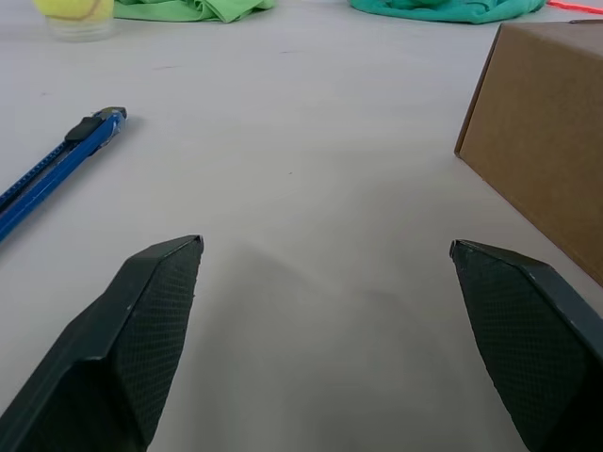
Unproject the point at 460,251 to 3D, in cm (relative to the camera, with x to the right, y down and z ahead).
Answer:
(4.2, 0.7, 9.7)

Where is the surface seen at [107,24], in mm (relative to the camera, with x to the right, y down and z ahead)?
(-168, -176, 319)

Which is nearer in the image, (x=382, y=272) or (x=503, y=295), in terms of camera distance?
(x=503, y=295)

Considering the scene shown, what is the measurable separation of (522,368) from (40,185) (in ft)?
0.539

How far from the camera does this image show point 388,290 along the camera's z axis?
11.2 cm

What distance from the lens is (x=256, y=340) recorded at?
99mm

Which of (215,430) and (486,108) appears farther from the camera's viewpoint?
(486,108)

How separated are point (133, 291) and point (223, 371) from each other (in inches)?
1.44

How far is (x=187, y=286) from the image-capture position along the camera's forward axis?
8.9 cm

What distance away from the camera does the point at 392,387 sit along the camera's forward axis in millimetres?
89

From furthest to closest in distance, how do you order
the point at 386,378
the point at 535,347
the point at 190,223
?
the point at 190,223 > the point at 386,378 > the point at 535,347

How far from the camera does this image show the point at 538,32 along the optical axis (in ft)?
0.417

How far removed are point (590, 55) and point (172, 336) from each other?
0.455 feet

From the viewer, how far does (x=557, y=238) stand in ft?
0.433

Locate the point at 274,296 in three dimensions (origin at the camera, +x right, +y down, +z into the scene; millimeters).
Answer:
(-8, 21, 110)

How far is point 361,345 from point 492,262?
1.55 inches

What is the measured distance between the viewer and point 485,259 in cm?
8.5

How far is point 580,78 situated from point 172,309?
13.4cm

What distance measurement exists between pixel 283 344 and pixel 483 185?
11.6cm

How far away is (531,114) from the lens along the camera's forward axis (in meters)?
0.134

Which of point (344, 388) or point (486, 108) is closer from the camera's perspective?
point (344, 388)

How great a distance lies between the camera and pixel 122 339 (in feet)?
0.192

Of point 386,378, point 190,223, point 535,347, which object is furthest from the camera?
point 190,223
